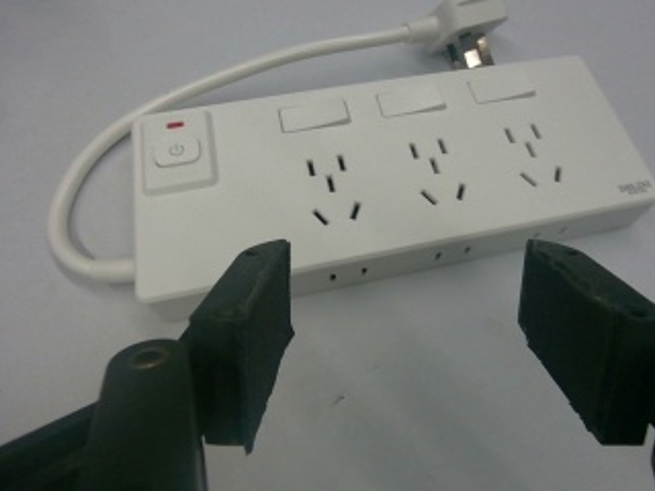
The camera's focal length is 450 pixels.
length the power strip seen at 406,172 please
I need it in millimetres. Approx. 210 mm.
